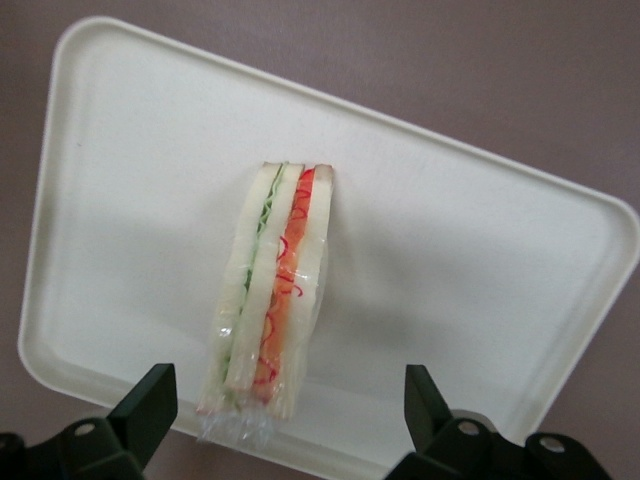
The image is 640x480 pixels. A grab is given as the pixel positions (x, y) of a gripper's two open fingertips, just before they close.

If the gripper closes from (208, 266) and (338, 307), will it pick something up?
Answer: Yes

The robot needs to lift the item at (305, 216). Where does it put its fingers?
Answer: [[207, 284], [333, 312]]

